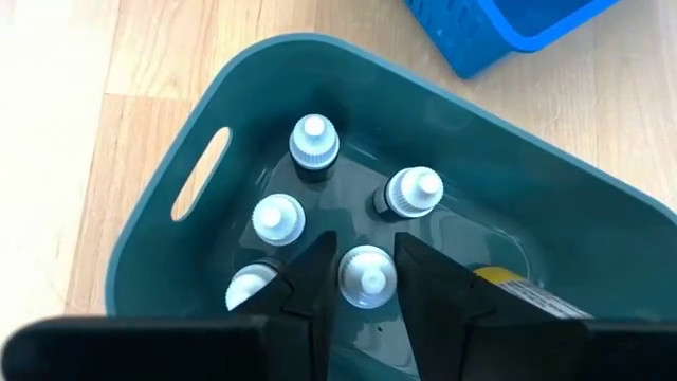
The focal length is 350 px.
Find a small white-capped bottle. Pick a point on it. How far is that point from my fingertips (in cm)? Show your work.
Where the fingertips would meet: at (369, 248), depth ≈ 10.9 cm
Small white-capped bottle: at (255, 275), depth ≈ 10.9 cm
Ahead = object depth − fingertip depth = 10.9 − 10.9 = 0.0 cm
Right of the fingertips ≈ -3.6 cm
Down from the fingertips ≈ 0.9 cm
Distance = √(ahead² + right² + down²) = √(0.0² + (-3.6)² + 0.9²) = 3.7 cm
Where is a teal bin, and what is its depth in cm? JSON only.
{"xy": [536, 216], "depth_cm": 13.3}
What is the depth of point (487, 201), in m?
0.143
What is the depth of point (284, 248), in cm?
14.8
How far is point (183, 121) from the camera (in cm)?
15.7
